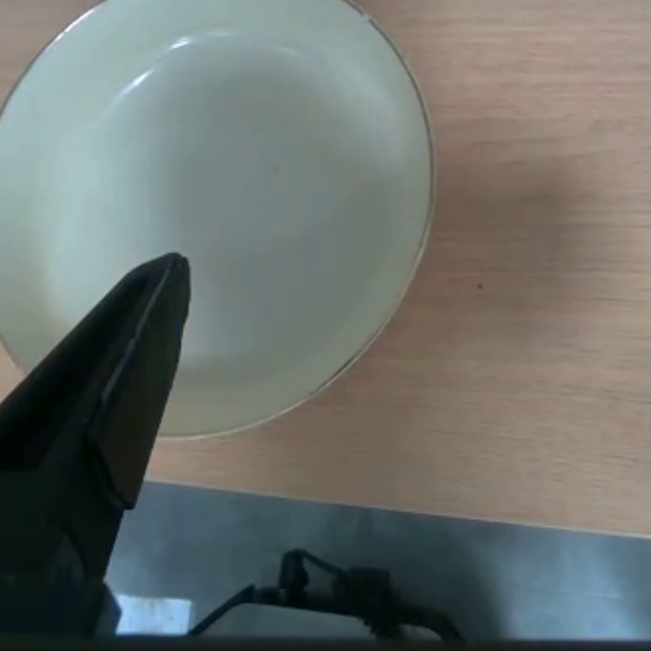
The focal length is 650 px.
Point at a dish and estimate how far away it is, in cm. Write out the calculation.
Pixel: (210, 188)
Endpoints: (8, 99), (407, 287)
Span in pixels = √((407 - 8)² + (287 - 99)²) = 441 px
Actual span ≈ 14.0 cm
Distance = focal length · actual span / span in pixels = 650 · 14.0 / 441 = 20.6 cm
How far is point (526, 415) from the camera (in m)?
0.19
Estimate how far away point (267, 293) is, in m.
0.21
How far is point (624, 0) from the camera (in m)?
0.22
